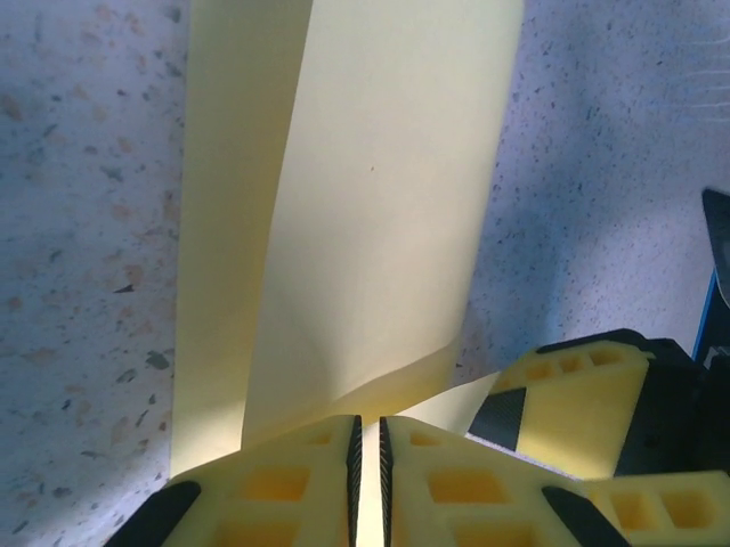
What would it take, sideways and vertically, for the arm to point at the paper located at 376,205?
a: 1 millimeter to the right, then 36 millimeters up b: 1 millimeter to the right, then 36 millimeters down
a
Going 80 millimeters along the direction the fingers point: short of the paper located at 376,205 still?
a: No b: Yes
a
